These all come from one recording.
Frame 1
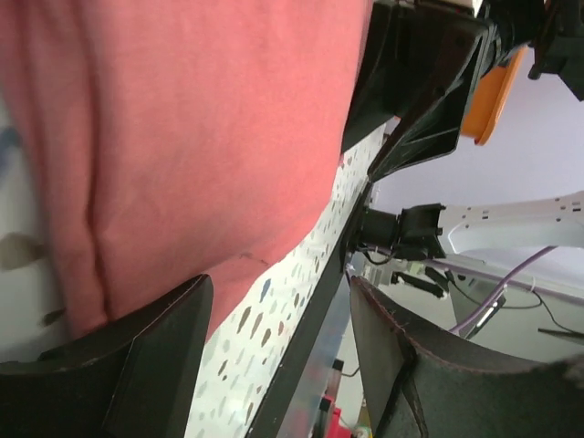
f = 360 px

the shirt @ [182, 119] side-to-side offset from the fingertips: left 1.0 inches
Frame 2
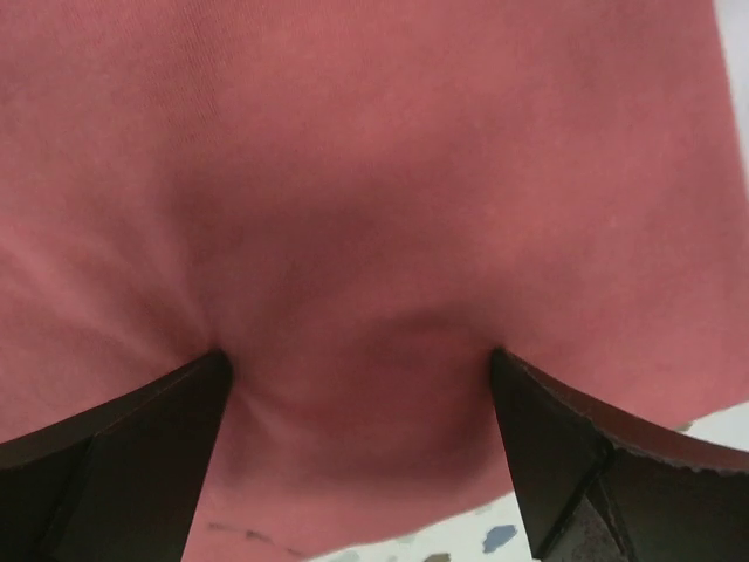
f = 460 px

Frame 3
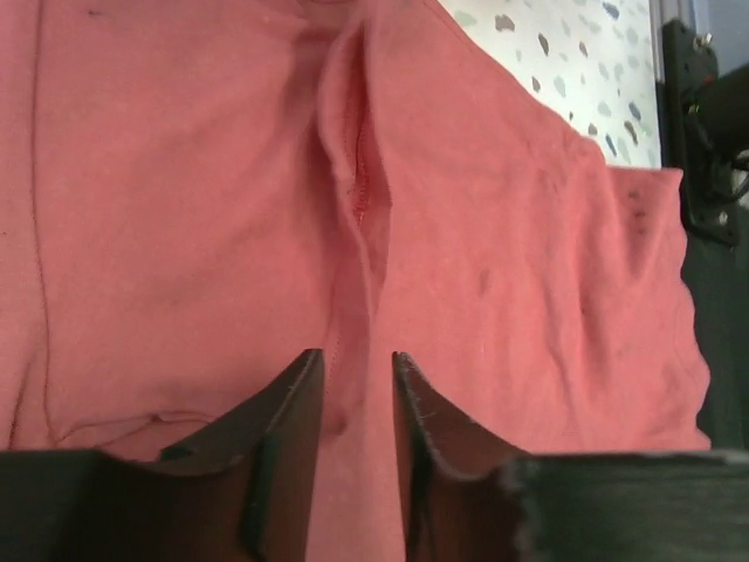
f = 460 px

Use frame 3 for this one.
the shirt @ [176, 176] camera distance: 6.6 inches
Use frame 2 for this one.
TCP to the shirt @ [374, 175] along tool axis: 0.9 inches
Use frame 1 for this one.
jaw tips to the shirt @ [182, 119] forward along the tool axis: 0.5 inches
